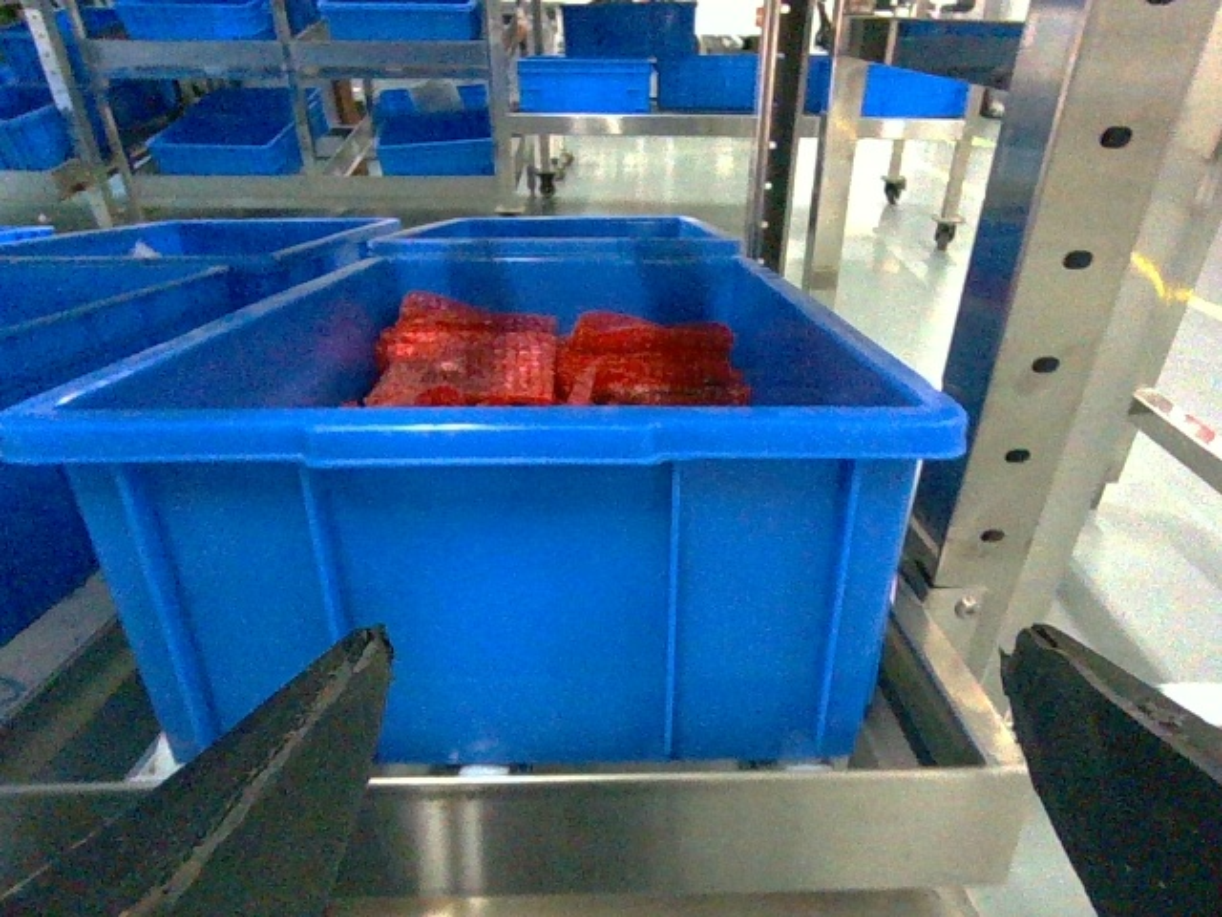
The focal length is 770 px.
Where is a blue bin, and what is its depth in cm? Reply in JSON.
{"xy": [600, 583], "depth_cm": 29.8}
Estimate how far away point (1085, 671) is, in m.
0.090
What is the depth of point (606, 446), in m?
0.261
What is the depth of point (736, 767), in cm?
34.4
